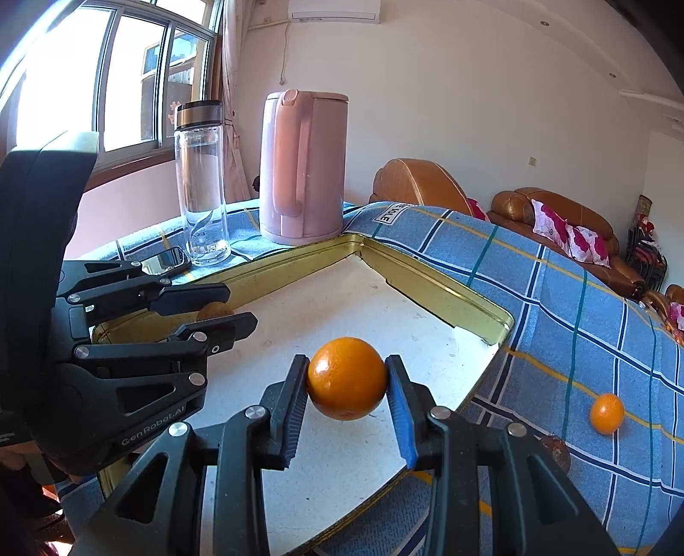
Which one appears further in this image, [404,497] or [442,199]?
[442,199]

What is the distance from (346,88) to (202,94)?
3.943 feet

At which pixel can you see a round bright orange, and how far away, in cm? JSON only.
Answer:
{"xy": [347, 378], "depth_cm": 9.9}

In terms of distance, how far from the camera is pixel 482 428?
7.0cm

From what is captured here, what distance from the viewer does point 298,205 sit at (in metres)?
0.32

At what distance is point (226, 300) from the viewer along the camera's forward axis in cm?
16.9

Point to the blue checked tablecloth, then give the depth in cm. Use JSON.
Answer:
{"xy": [555, 308], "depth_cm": 24.1}

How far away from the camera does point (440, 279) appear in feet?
0.75

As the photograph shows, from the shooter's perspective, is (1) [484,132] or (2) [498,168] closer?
(1) [484,132]

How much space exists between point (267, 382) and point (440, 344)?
0.14 meters

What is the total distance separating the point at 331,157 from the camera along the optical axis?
1.072ft

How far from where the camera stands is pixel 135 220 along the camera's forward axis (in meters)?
1.03

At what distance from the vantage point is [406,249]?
13.46 inches

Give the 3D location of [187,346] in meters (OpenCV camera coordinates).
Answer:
(-0.073, 0.024, 0.105)

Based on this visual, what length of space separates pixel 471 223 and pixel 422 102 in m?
2.19

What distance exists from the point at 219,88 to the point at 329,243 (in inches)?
86.13

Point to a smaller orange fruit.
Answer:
[605,414]

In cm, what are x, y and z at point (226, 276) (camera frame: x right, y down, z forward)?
(-10.1, -1.6, 20.7)

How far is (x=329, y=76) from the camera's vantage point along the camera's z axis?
169.2 centimetres

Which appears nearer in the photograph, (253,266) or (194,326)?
(194,326)
